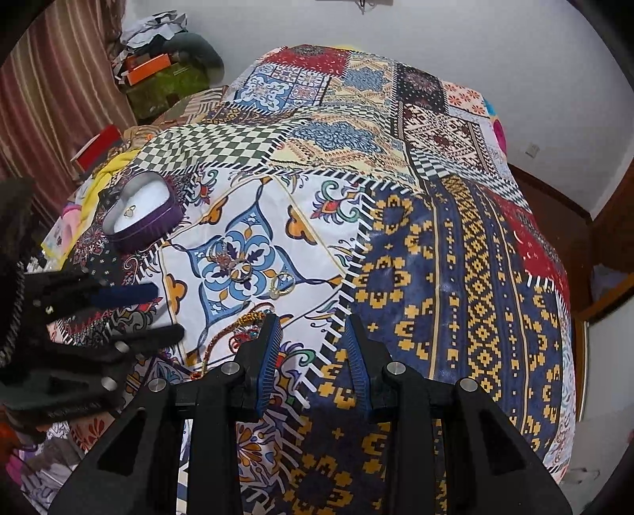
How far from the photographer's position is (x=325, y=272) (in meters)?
0.196

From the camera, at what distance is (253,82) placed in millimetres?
479

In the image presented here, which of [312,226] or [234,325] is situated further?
[312,226]

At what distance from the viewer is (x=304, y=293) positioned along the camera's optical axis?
0.190 m

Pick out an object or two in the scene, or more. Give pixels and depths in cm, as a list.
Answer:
- purple box [139, 218]: 21.7 cm
- busy bedspread [456, 246]: 15.7 cm

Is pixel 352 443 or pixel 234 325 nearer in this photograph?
pixel 352 443

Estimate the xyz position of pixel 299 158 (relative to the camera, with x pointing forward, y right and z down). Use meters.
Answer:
(0.250, -0.010, -0.112)

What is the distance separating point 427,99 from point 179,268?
65.3cm

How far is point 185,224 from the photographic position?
240 millimetres

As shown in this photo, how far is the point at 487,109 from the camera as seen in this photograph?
1.462ft

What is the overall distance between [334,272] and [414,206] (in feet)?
0.302

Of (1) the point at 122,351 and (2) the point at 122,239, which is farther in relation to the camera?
(2) the point at 122,239

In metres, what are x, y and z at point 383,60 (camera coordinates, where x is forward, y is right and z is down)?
(0.516, 0.220, -0.594)

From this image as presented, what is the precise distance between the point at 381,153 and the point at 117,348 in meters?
0.345

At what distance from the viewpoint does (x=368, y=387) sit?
0.071 metres

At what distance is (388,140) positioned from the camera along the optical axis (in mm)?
370

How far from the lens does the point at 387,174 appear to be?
0.226m
